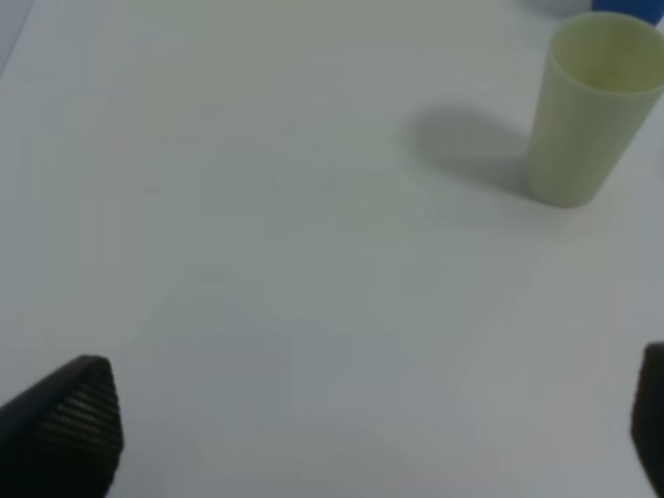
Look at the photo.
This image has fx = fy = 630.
point (294, 399) distance from viewpoint:
33.2 centimetres
viewer distance to point (258, 35):
54.4 centimetres
front-most of point (101, 270), point (327, 50):
point (101, 270)
point (362, 100) camera depth:
48.8 centimetres
